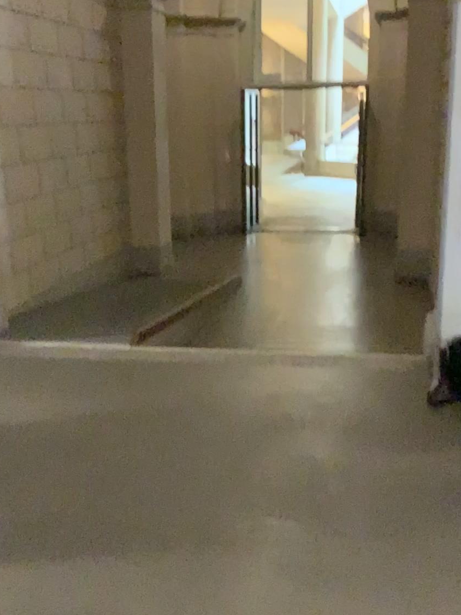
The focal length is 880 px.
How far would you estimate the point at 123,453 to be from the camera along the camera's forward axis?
3881 millimetres

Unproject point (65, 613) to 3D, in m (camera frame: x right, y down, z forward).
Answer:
(-0.50, 0.92, 2.61)

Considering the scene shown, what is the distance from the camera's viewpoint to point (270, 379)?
484 centimetres

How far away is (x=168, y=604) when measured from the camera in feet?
8.70

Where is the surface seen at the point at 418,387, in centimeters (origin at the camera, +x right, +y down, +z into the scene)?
(100, 43, 468)

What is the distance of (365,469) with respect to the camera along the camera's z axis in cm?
366

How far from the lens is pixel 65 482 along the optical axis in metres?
3.57

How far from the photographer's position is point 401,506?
3.31 meters

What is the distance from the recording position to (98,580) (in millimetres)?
2790

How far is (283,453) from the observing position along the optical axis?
386 cm

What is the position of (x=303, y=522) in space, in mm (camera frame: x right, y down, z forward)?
(268, 792, 3188)

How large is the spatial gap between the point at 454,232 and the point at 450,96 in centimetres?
67

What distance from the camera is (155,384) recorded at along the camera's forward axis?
480cm
